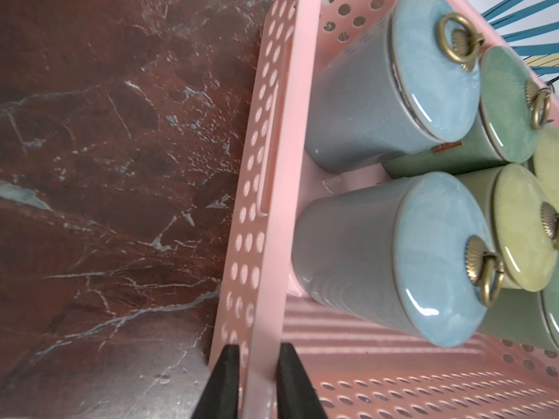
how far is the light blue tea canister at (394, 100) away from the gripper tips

12.4 centimeters

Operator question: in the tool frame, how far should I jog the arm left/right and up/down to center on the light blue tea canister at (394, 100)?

6.7 centimeters right / 7.5 centimeters up

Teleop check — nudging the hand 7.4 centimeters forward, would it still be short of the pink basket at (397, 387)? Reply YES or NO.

NO

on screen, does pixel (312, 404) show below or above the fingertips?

below

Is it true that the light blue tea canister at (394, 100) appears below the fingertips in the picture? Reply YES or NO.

NO

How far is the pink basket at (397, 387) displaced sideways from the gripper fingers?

9.3 centimeters right

